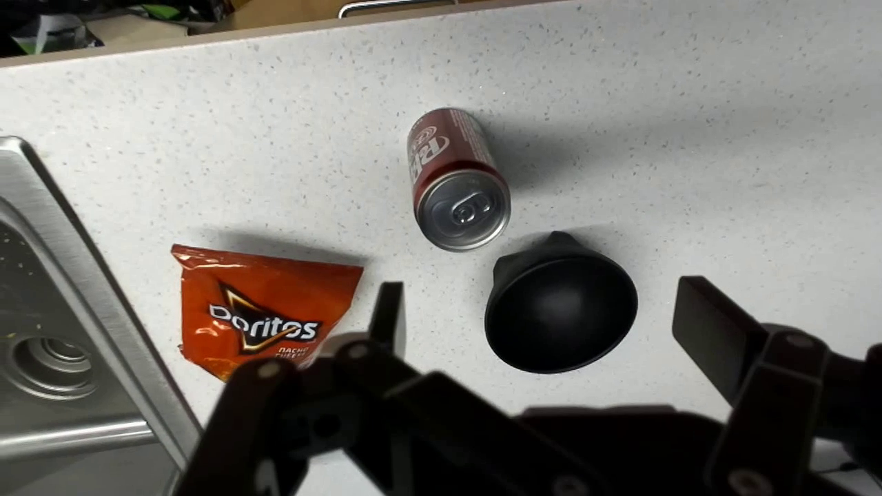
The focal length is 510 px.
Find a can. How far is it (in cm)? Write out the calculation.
Location: (460, 188)
Opposite edges: (412, 198), (493, 161)
Span in pixels = sqrt((493 - 412)^2 + (198 - 161)^2) = 89 px
True span ≈ 5.0 cm
Distance = focal length * true span / span in pixels = 510 * 5.0 / 89 = 28.7 cm
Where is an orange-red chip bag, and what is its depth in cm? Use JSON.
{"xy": [264, 304], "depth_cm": 37.4}
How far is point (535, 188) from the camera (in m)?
0.391
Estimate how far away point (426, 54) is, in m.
0.332
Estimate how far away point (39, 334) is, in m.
0.493
